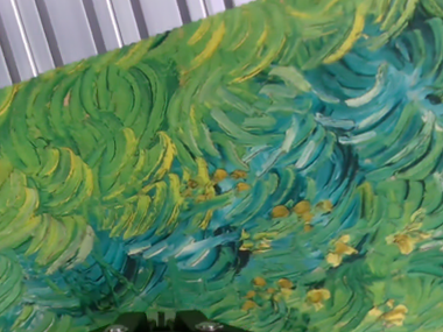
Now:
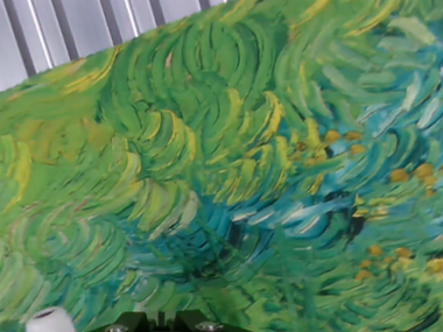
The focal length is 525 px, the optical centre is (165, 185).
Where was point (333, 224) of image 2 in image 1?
[222, 257]
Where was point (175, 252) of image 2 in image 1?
[72, 285]
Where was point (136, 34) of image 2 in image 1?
[35, 74]
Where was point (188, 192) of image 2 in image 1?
[85, 227]
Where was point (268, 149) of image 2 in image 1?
[162, 186]
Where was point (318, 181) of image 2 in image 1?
[208, 216]
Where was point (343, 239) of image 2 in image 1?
[230, 271]
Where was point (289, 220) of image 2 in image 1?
[182, 254]
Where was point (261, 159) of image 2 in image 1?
[156, 195]
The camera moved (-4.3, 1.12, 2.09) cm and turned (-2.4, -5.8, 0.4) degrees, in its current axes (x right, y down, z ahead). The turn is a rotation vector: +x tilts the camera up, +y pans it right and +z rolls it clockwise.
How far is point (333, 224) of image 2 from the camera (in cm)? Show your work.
In image 1: (222, 257)
Lens distortion: small
Without the rotation = (222, 257) rotated by (2.4, 5.8, -0.4) degrees = (277, 235)
Shift in x = 277 - 333 = -56 px
Pixels from centre = 277 - 165 = 112 px
Depth = (focal length · move right - pixels from centre · move ahead) / shift = (525 · (-4.3) - 112 · 2.09) / (-56) = (-2257.5 - 234.08) / (-56) = -2491.58 / (-56) = 44.5 cm
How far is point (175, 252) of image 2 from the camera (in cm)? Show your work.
In image 1: (72, 285)
Lens distortion: small
Without the rotation = (72, 285) rotated by (2.4, 5.8, -0.4) degrees = (127, 262)
Shift in x = 127 - 175 = -48 px
Pixels from centre = 127 - 165 = -38 px
Depth = (focal length · move right - pixels from centre · move ahead) / shift = (525 · (-4.3) - (-38) · 2.09) / (-48) = (-2257.5 - (-79.42)) / (-48) = -2178.08 / (-48) = 45.4 cm
